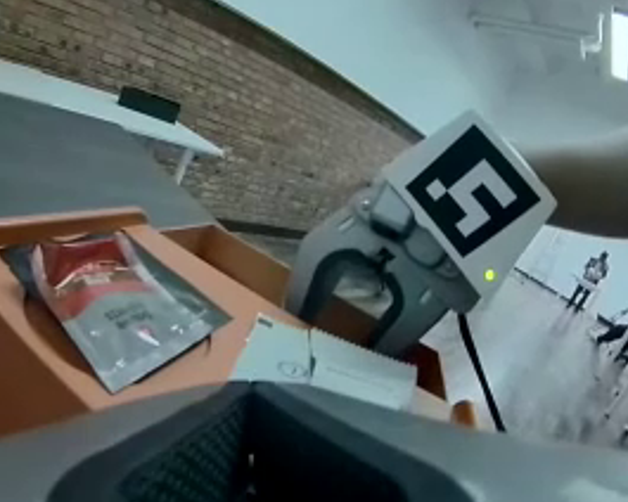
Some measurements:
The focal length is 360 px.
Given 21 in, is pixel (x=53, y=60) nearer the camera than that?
no

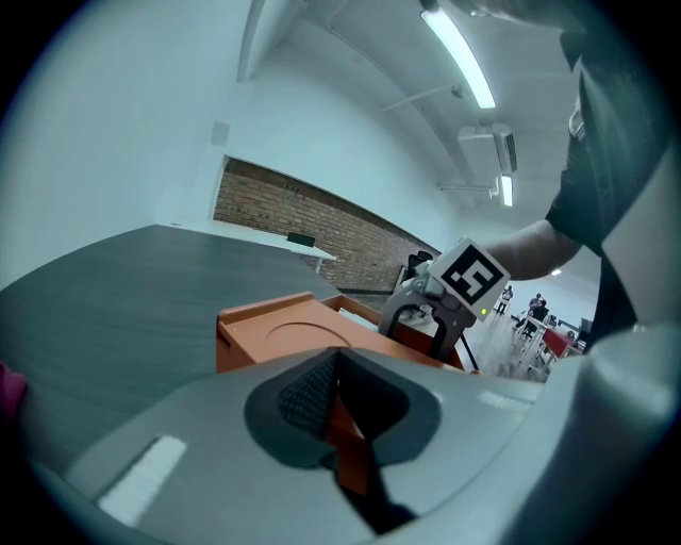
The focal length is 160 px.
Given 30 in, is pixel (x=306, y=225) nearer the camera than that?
no

